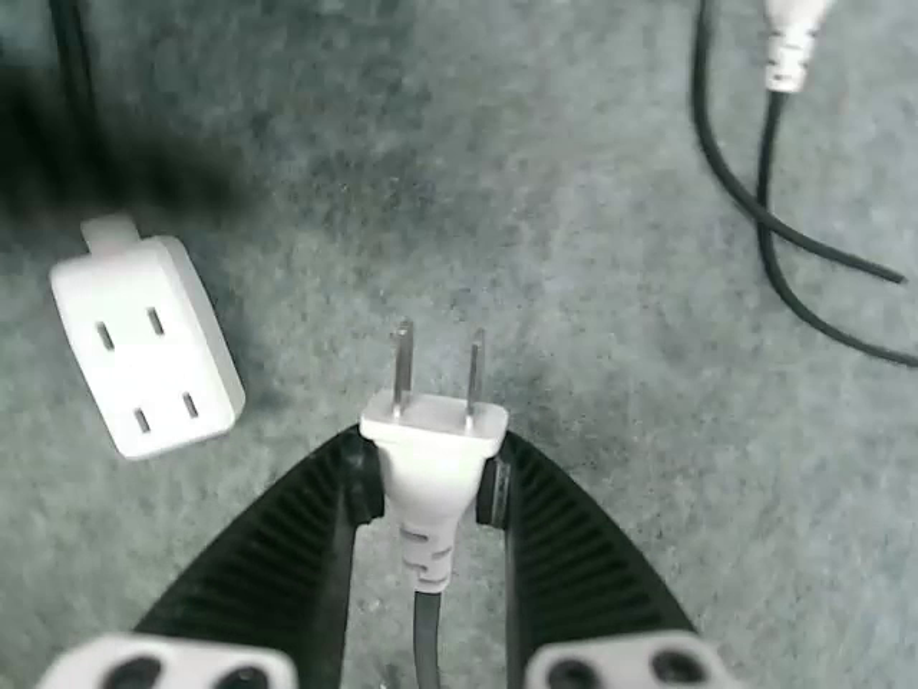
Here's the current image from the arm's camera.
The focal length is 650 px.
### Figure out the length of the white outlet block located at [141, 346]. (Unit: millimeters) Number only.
64

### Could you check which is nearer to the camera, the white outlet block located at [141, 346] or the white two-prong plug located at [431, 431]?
white two-prong plug

